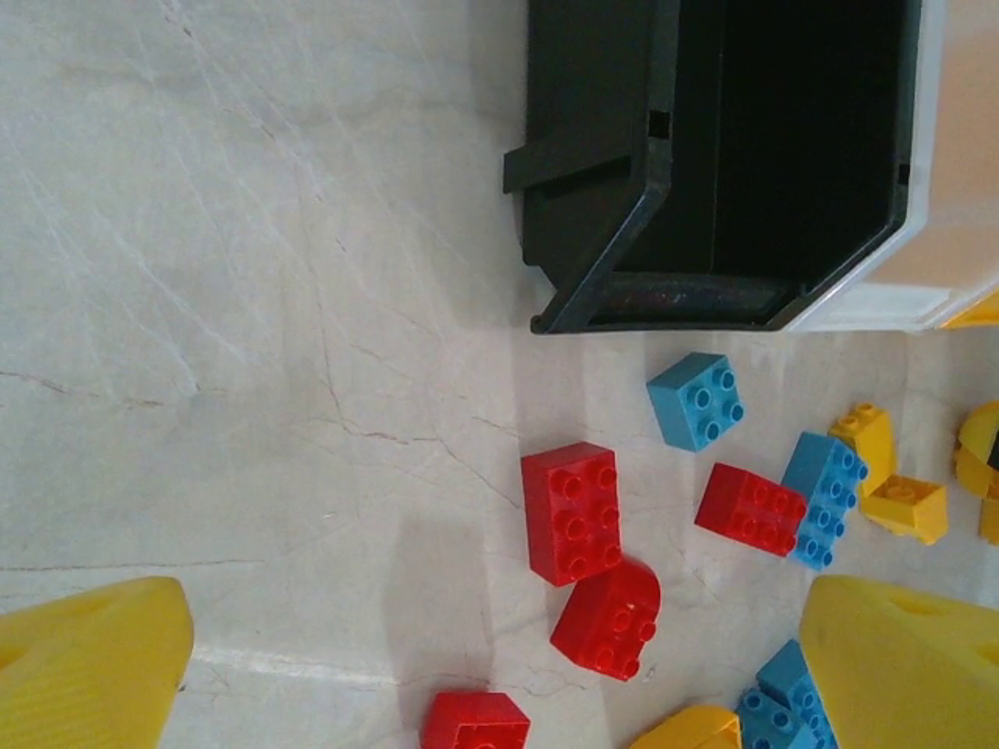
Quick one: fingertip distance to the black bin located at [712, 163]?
About 9.5 inches
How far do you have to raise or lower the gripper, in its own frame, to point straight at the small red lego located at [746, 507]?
Down by 4.1 inches
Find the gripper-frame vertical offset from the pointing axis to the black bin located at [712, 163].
Up by 1.5 inches
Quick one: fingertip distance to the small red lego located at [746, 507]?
About 8.7 inches
